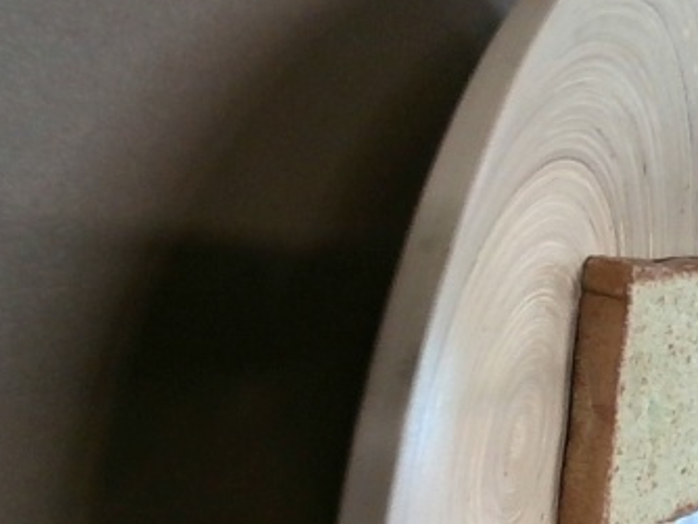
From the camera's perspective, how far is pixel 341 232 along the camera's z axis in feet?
0.63

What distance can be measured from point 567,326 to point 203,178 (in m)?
0.16

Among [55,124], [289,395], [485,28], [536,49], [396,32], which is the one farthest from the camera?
[485,28]

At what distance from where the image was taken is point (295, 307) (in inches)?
7.17

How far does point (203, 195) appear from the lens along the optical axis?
158 mm

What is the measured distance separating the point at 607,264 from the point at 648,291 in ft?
0.06

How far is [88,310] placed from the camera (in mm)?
139

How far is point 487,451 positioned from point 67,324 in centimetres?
13.6

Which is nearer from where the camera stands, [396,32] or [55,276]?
[55,276]

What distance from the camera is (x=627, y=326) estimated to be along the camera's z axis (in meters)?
0.27

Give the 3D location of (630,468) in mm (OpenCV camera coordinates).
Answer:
(103, 76, 285)

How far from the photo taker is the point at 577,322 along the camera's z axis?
279 mm

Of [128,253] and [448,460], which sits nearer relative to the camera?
[128,253]

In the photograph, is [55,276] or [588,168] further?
[588,168]

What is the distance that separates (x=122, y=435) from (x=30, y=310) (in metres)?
0.03

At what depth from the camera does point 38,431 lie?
134 mm

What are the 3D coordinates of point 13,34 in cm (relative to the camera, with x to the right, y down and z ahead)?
(-4.9, -3.3, 12.6)

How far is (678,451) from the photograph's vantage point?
0.32 m

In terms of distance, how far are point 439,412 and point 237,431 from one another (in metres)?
0.06

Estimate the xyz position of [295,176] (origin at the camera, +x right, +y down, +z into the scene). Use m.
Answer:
(-0.011, -0.018, 0.179)

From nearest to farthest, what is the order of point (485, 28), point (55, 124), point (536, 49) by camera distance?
point (55, 124), point (536, 49), point (485, 28)

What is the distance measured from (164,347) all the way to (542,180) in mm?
129

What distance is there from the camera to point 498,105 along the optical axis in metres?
0.15
